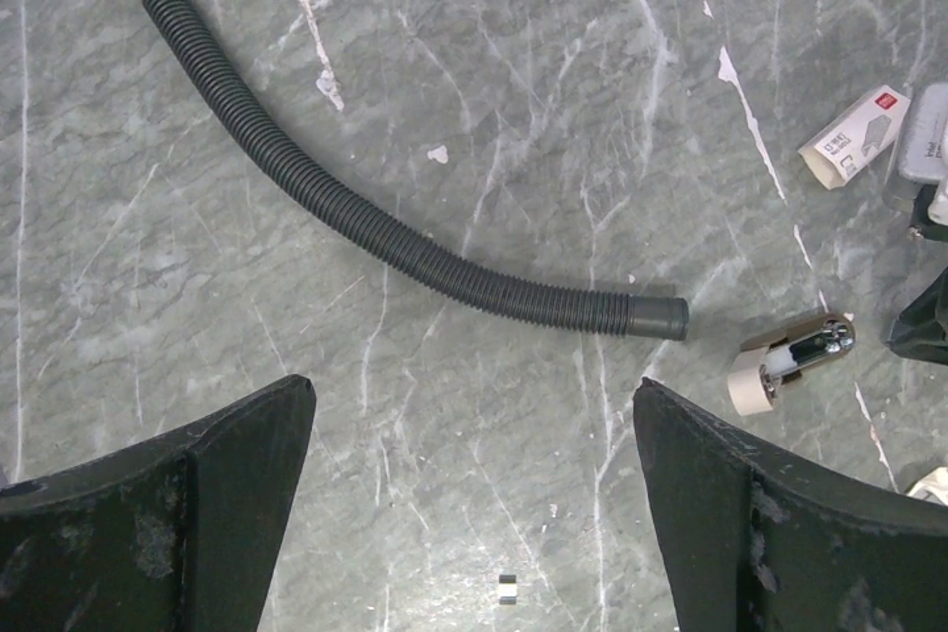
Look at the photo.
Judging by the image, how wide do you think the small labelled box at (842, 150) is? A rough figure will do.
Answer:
roughly 0.03 metres
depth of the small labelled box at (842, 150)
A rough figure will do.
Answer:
roughly 0.31 metres
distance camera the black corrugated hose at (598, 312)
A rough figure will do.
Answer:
roughly 0.31 metres
